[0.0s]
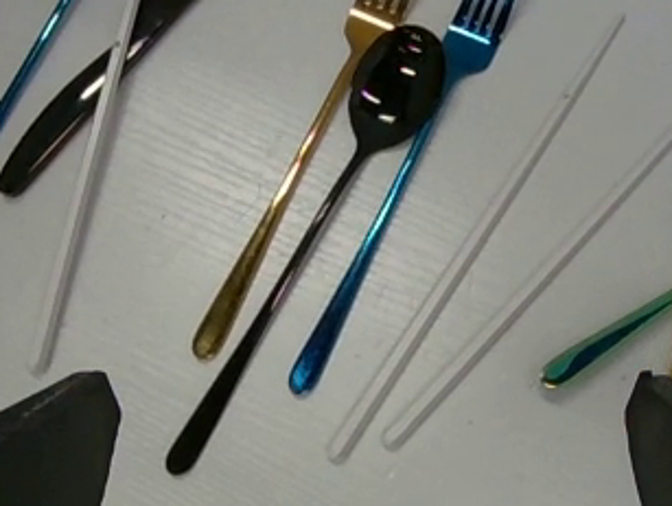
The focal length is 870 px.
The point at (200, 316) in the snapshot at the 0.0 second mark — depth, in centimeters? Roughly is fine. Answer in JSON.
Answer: {"answer_cm": 35}
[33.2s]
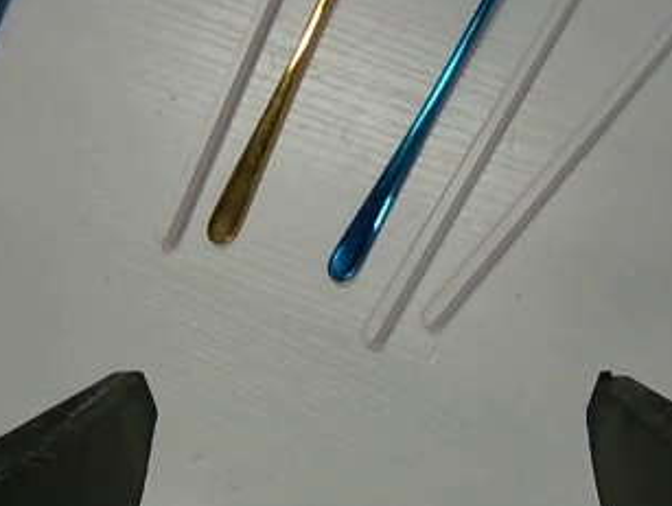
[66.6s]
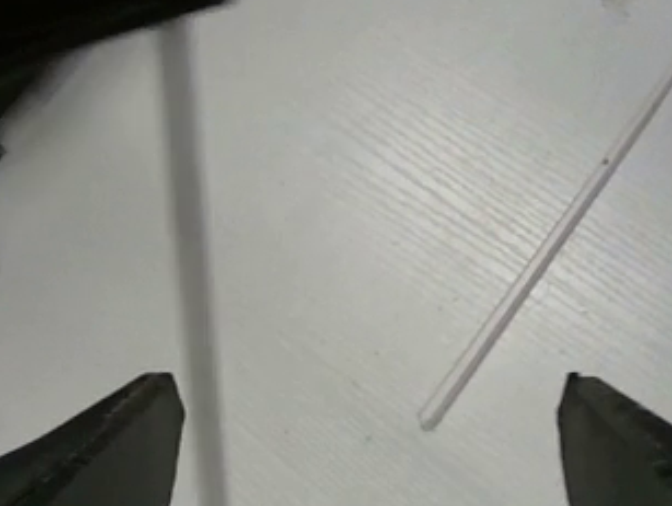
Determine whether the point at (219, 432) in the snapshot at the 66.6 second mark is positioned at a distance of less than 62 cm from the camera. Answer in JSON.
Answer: {"answer": true}
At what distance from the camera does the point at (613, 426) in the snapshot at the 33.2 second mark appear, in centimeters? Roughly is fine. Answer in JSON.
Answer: {"answer_cm": 13}
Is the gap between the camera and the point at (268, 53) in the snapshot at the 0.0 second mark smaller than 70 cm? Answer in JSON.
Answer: {"answer": true}
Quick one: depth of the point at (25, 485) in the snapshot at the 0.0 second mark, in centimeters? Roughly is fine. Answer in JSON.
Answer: {"answer_cm": 11}
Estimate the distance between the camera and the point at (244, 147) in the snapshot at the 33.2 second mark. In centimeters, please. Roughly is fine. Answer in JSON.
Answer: {"answer_cm": 33}
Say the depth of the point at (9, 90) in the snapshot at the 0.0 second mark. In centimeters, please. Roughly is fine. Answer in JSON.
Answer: {"answer_cm": 39}
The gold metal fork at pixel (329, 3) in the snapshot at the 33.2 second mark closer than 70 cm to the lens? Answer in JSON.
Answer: {"answer": true}
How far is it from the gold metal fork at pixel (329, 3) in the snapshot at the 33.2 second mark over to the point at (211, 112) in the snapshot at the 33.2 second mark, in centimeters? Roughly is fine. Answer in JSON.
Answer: {"answer_cm": 6}
